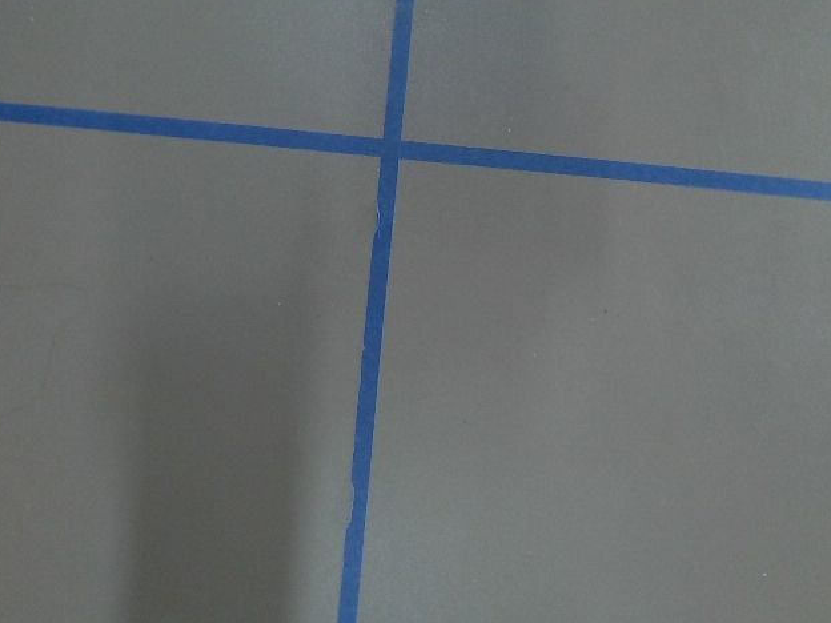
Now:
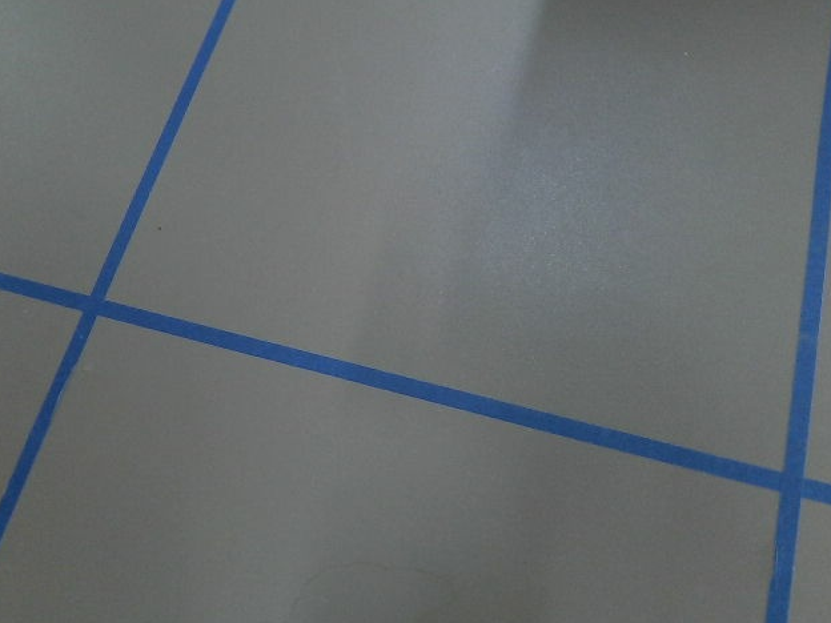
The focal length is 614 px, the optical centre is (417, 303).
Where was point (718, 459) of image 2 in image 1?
[328, 138]
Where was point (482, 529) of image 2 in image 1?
[113, 238]
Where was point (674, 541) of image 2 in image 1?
[293, 218]
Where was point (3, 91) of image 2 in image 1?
out of view
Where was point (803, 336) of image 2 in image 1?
[404, 5]
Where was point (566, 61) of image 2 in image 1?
out of view
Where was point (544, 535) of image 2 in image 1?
[172, 234]
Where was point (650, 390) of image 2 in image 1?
[261, 81]
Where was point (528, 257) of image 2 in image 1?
out of view
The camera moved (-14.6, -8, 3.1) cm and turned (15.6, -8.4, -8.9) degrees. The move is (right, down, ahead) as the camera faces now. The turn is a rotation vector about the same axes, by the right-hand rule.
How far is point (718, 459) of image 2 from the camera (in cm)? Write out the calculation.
In image 1: (328, 138)
Lens distortion: small
Corrected for the turn = (328, 138) rotated by (-15.6, 8.4, 8.9) degrees = (433, 305)
Shift in x = 433 - 718 = -285 px
Pixels from centre = 433 - 417 = 16 px
Depth = (focal length × move right - pixels from centre × move ahead) / shift = (614 × (-14.6) - 16 × 3.1) / (-285) = (-8964.4 - 49.6) / (-285) = -9014 / (-285) = 31.6 cm
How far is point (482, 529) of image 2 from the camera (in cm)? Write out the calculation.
In image 1: (113, 238)
Lens distortion: small
Corrected for the turn = (113, 238) rotated by (-15.6, 8.4, 8.9) degrees = (219, 368)
Shift in x = 219 - 482 = -263 px
Pixels from centre = 219 - 417 = -198 px
Depth = (focal length × move right - pixels from centre × move ahead) / shift = (614 × (-14.6) - (-198) × 3.1) / (-263) = (-8964.4 - (-613.8)) / (-263) = -8350.6 / (-263) = 31.8 cm
